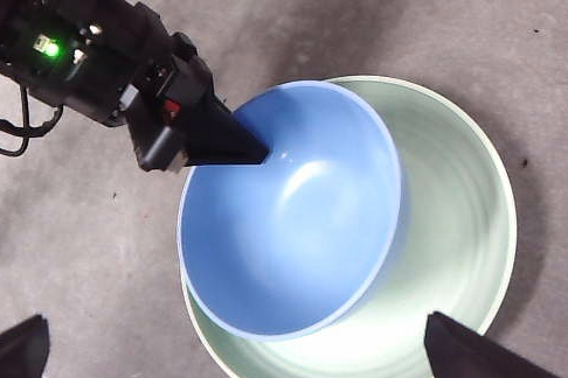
Q: how far are the fingertips from the bowl at pixel (291, 212)? Report lengths in mm. A rough figure will do. Return JSON.
Answer:
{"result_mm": 212}
